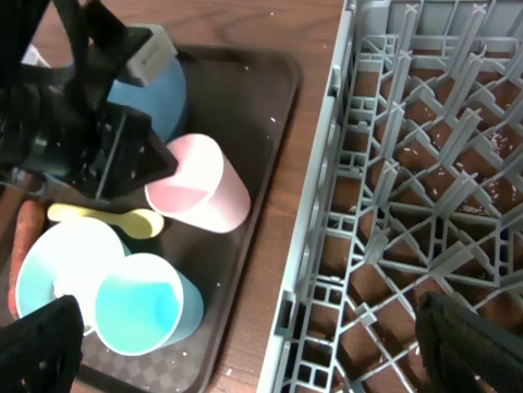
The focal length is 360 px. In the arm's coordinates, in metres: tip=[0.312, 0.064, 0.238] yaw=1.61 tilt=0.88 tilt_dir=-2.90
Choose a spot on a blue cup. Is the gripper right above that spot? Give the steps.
Blue cup: pixel (149, 304)
Going straight down, the gripper lands at: (306, 345)
Error right in the image: about -0.148 m
Error up in the image: about 0.037 m
Image right, in the arm's axes = (cos(yaw), sin(yaw)) = (cos(1.61), sin(1.61)) = (-0.039, 0.999)
Image up, in the arm's axes = (-sin(yaw), cos(yaw)) = (-0.999, -0.039)
Move = error right * image right + error up * image up = -0.148 * (-0.039, 0.999) + 0.037 * (-0.999, -0.039) = (-0.031, -0.149) m
New position = tip + move = (0.312, 0.064) + (-0.031, -0.149) = (0.281, -0.085) m
Length of the move = sqrt((-0.031)^2 + (-0.149)^2) = 0.152 m
Lined up (within 0.02 m)? 0.152 >= 0.02, so no
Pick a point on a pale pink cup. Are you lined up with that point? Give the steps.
Pale pink cup: pixel (199, 197)
Going straight down, the gripper lands at: (306, 345)
Error right in the image: about -0.084 m
Error up in the image: about 0.122 m
Image right, in the arm's axes = (cos(yaw), sin(yaw)) = (cos(1.61), sin(1.61)) = (-0.039, 0.999)
Image up, in the arm's axes = (-sin(yaw), cos(yaw)) = (-0.999, -0.039)
Move = error right * image right + error up * image up = -0.084 * (-0.039, 0.999) + 0.122 * (-0.999, -0.039) = (-0.119, -0.089) m
New position = tip + move = (0.312, 0.064) + (-0.119, -0.089) = (0.193, -0.025) m
Length of the move = sqrt((-0.119)^2 + (-0.089)^2) = 0.149 m
Lined up (within 0.02 m)? 0.149 >= 0.02, so no
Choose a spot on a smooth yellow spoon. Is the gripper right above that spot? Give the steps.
Smooth yellow spoon: pixel (142, 223)
Going straight down, the gripper lands at: (306, 345)
Error right in the image: about -0.169 m
Error up in the image: about 0.123 m
Image right, in the arm's axes = (cos(yaw), sin(yaw)) = (cos(1.61), sin(1.61)) = (-0.039, 0.999)
Image up, in the arm's axes = (-sin(yaw), cos(yaw)) = (-0.999, -0.039)
Move = error right * image right + error up * image up = -0.169 * (-0.039, 0.999) + 0.123 * (-0.999, -0.039) = (-0.116, -0.174) m
New position = tip + move = (0.312, 0.064) + (-0.116, -0.174) = (0.196, -0.110) m
Length of the move = sqrt((-0.116)^2 + (-0.174)^2) = 0.209 m
Lined up (within 0.02 m)? 0.209 >= 0.02, so no
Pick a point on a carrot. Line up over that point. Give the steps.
Carrot: pixel (31, 214)
Going straight down, the gripper lands at: (306, 345)
Error right in the image: about -0.305 m
Error up in the image: about 0.137 m
Image right, in the arm's axes = (cos(yaw), sin(yaw)) = (cos(1.61), sin(1.61)) = (-0.039, 0.999)
Image up, in the arm's axes = (-sin(yaw), cos(yaw)) = (-0.999, -0.039)
Move = error right * image right + error up * image up = -0.305 * (-0.039, 0.999) + 0.137 * (-0.999, -0.039) = (-0.125, -0.310) m
New position = tip + move = (0.312, 0.064) + (-0.125, -0.310) = (0.187, -0.246) m
Length of the move = sqrt((-0.125)^2 + (-0.310)^2) = 0.334 m
Already lined up (within 0.02 m)? 0.334 >= 0.02, so no
